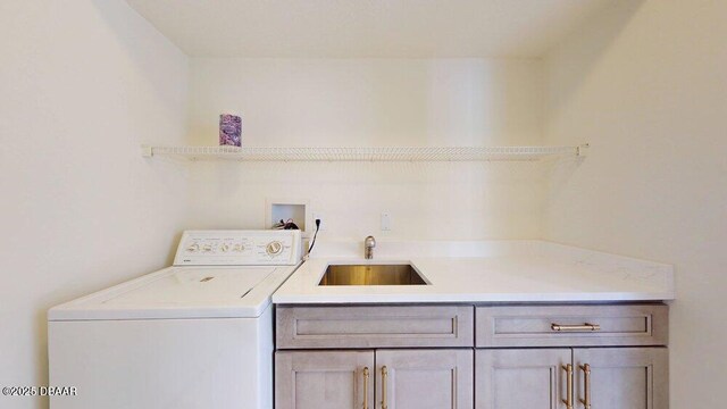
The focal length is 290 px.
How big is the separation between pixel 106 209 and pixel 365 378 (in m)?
1.16

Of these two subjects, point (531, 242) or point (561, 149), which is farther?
point (531, 242)

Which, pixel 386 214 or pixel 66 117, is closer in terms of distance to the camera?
pixel 66 117

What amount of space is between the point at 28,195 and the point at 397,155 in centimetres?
145

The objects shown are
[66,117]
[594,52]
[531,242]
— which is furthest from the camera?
[531,242]

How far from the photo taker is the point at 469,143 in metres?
1.71

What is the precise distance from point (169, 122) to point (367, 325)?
1425 millimetres

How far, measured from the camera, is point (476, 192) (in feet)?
5.64

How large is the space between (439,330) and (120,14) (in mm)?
1774

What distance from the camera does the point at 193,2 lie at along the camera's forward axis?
1.25 meters

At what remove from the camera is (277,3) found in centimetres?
124

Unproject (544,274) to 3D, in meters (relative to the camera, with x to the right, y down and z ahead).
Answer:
(0.79, 0.31, 1.27)

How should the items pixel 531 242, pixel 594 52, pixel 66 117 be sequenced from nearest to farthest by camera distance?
pixel 66 117 → pixel 594 52 → pixel 531 242

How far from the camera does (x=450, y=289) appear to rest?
41.6 inches

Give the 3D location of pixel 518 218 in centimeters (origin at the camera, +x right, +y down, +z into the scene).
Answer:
(92, 8, 173)

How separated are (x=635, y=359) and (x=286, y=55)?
2.06m

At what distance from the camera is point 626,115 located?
116 centimetres

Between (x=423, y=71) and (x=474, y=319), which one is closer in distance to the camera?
(x=474, y=319)

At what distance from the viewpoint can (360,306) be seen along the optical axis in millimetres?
1025

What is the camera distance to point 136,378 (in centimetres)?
85

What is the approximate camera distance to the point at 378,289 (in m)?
1.06

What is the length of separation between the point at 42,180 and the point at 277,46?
1.15 m

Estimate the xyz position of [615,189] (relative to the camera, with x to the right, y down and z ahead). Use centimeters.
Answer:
(105, -6, 121)
